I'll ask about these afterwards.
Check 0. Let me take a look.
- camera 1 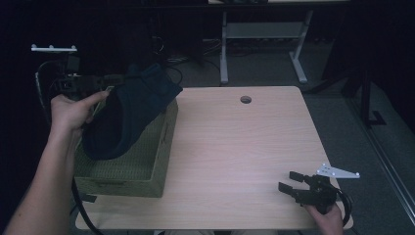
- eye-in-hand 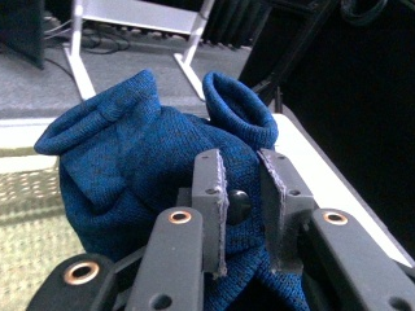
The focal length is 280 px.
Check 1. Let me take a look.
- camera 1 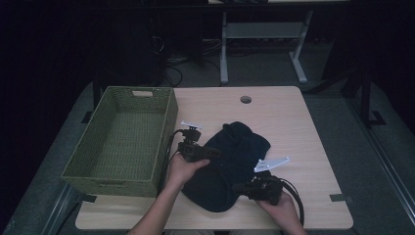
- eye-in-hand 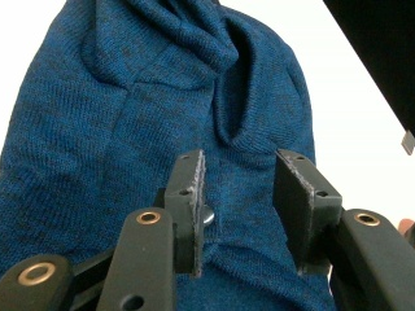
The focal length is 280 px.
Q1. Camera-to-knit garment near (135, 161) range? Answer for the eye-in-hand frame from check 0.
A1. 0.14 m

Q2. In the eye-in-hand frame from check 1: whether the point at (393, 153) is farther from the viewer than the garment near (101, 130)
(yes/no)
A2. Yes

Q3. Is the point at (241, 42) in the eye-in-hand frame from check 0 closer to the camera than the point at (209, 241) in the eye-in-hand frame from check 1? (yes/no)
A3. No

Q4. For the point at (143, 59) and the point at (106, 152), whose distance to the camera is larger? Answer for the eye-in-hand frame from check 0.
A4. The point at (143, 59)

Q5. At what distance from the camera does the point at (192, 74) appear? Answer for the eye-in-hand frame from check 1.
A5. 0.19 m

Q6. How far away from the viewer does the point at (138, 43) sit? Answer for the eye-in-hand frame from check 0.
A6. 2.07 m

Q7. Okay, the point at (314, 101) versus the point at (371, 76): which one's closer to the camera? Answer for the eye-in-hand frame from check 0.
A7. The point at (371, 76)

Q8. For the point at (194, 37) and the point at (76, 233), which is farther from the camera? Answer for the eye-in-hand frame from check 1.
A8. The point at (194, 37)

